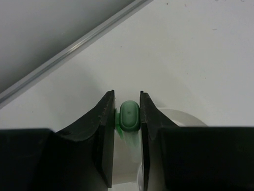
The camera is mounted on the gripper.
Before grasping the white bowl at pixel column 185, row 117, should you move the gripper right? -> yes
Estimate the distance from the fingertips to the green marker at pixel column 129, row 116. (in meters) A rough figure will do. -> 0.03 meters
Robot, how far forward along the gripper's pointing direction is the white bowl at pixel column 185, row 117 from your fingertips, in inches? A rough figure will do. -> 1 inch
